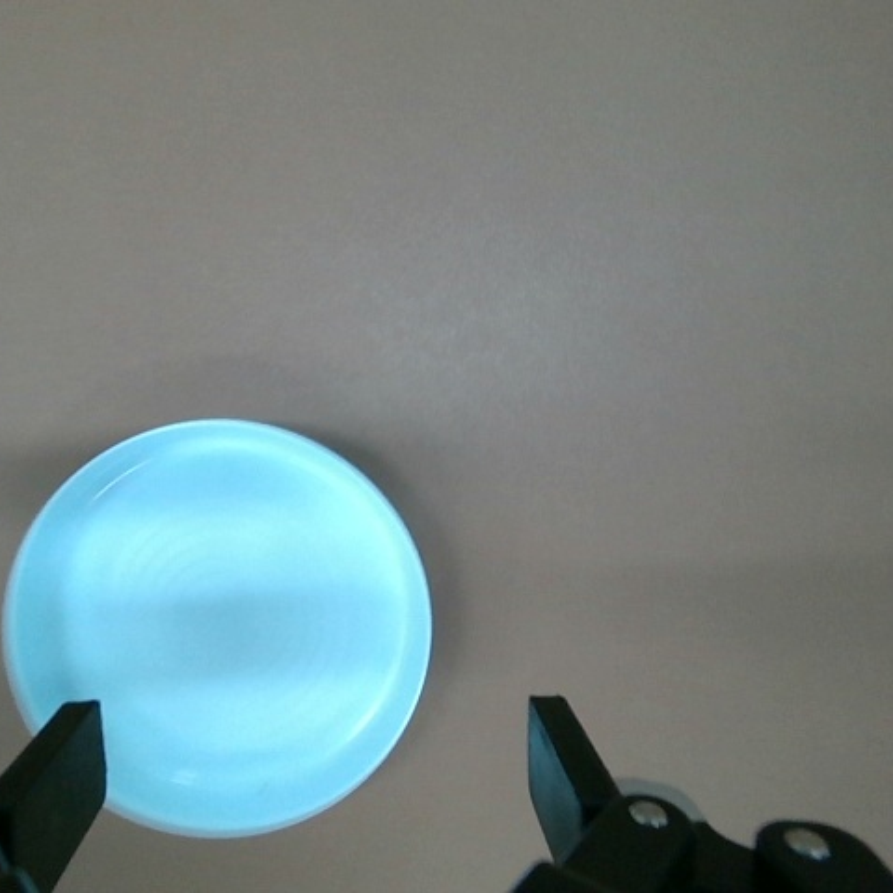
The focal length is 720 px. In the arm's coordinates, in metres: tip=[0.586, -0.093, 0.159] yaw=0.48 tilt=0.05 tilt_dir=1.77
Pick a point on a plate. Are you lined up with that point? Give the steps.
Plate: pixel (220, 624)
Where the gripper would land: (331, 557)
Offset right in the image ≈ -0.051 m
Offset up in the image ≈ -0.031 m
Image right, in the arm's axes = (cos(yaw), sin(yaw)) = (cos(0.48), sin(0.48)) = (0.887, 0.462)
Image up, in the arm's axes = (-sin(yaw), cos(yaw)) = (-0.462, 0.887)
Move = offset right × image right + offset up × image up = -0.051 × (0.887, 0.462) + (-0.031) × (-0.462, 0.887) = (-0.031, -0.051) m
Goal = tip + move = (0.586, -0.093) + (-0.031, -0.051) = (0.555, -0.144) m
Length of the move = √((-0.031)² + (-0.051)²) = 0.060 m
Lined up (within 0.02 m)? 0.060 ≥ 0.02, so no
